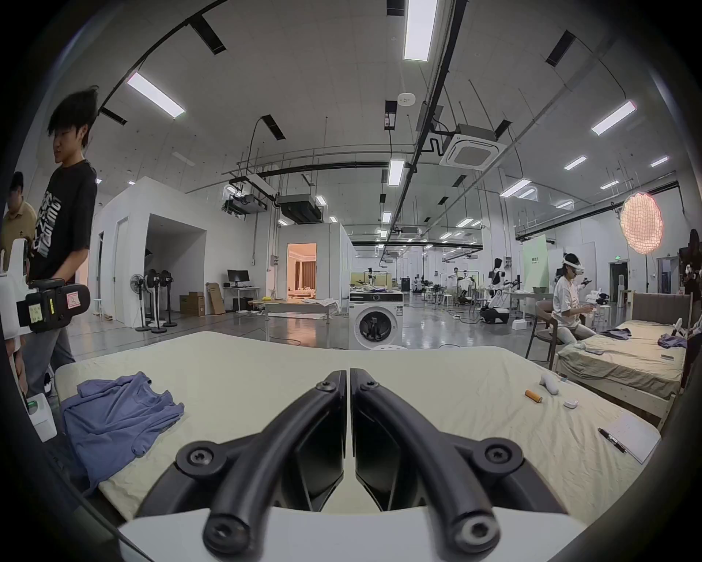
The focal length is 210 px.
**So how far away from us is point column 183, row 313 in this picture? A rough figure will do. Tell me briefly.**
Somewhere near 4.6 m.

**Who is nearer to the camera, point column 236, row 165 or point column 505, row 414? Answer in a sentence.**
Point column 505, row 414 is nearer.

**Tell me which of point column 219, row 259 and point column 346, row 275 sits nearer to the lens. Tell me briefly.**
Point column 219, row 259.

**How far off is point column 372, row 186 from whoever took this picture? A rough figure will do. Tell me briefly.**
8.9 m from the camera.

